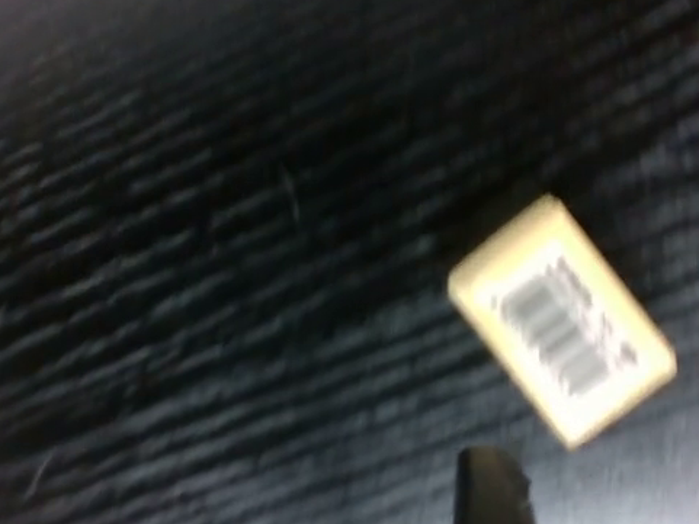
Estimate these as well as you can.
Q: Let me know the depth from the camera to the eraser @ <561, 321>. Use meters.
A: 0.15 meters
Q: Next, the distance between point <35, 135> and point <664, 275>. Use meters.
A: 0.11 meters
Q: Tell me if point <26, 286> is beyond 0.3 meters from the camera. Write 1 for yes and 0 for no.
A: 0
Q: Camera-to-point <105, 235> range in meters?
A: 0.16 meters
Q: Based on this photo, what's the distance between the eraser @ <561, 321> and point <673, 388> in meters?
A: 0.03 meters
